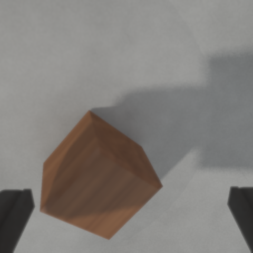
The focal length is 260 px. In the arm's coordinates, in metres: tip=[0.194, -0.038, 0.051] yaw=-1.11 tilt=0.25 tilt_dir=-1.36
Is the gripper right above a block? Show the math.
Block: at (97, 178)
Spot straight below the gripper: (123, 175)
Gap right in the picture ≈ -0.010 m
Gap up in the picture ≈ 0.000 m
Picture right, in the arm's axes = (cos(yaw), sin(yaw)) = (cos(-1.11), sin(-1.11)) = (0.445, -0.896)
Picture up, in the arm's axes = (-sin(yaw), cos(yaw)) = (0.896, 0.445)
Move = gap right * picture right + gap up * picture up = -0.010 * (0.445, -0.896) + 0.000 * (0.896, 0.445) = (-0.004, 0.009) m
Goal = tip + move = (0.194, -0.038) + (-0.004, 0.009) = (0.190, -0.029) m
Length of the move = sqrt((-0.004)^2 + 0.009^2) = 0.010 m
Lined up (within 0.02 m)? 0.010 < 0.02, so yes
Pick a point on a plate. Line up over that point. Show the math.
Plate: at (145, 80)
Spot straight below the gripper: (123, 175)
Gap right in the picture ≈ 0.016 m
Gap up in the picture ≈ 0.022 m
Picture right, in the arm's axes = (cos(yaw), sin(yaw)) = (cos(-1.11), sin(-1.11)) = (0.445, -0.896)
Picture up, in the arm's axes = (-sin(yaw), cos(yaw)) = (0.896, 0.445)
Move = gap right * picture right + gap up * picture up = 0.016 * (0.445, -0.896) + 0.022 * (0.896, 0.445) = (0.027, -0.005) m
Goal = tip + move = (0.194, -0.038) + (0.027, -0.005) = (0.221, -0.043) m
Length of the move = sqrt(0.027^2 + (-0.005)^2) = 0.027 m
Lined up before the move (within 0.02 m)? 0.027 >= 0.02, so no
